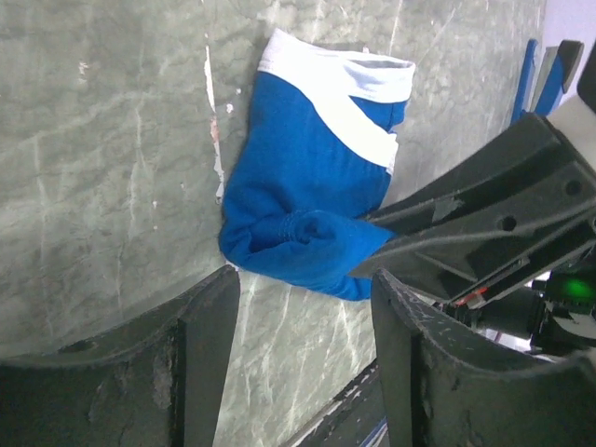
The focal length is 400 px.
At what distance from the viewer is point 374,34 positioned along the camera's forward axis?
0.810 feet

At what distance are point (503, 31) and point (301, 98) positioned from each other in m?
0.365

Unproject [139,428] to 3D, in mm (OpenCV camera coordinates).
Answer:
(-27, 35, 69)

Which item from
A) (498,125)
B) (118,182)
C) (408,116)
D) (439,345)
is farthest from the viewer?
(498,125)

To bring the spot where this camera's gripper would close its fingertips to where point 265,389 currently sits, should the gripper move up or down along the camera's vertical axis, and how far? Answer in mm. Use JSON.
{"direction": "down", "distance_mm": 73}

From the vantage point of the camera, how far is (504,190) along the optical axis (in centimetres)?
20.8

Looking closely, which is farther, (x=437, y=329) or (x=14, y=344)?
(x=14, y=344)

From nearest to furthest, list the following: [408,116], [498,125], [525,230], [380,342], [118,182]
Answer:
[380,342]
[118,182]
[525,230]
[408,116]
[498,125]

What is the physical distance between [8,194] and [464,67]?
363 mm

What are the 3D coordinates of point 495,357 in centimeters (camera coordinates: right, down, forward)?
(3.4, 2.3, 6.6)

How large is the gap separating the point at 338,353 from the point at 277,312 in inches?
3.01

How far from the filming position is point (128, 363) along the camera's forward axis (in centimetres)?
6.6

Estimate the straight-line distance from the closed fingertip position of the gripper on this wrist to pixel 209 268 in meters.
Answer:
0.051

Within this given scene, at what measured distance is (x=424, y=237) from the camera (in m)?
0.194

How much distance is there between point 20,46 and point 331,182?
0.441ft

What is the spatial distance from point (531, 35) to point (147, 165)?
566 millimetres

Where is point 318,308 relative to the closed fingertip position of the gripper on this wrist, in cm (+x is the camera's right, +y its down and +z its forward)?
(1.0, 3.4, 9.7)

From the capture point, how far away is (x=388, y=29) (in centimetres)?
25.8

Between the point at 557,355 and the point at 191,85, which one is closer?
the point at 191,85

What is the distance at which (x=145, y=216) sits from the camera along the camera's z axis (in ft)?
0.505

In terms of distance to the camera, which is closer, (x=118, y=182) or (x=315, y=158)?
(x=118, y=182)

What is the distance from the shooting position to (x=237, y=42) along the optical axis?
0.173m

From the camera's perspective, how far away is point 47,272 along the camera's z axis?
0.433 feet

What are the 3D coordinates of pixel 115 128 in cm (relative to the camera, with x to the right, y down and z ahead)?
(-6.2, -3.3, 14.1)

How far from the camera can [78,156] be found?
0.134 m

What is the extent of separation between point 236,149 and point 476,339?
132mm

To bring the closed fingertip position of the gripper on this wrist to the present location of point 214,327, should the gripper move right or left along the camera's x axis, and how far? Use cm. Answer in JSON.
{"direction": "left", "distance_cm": 2.6}
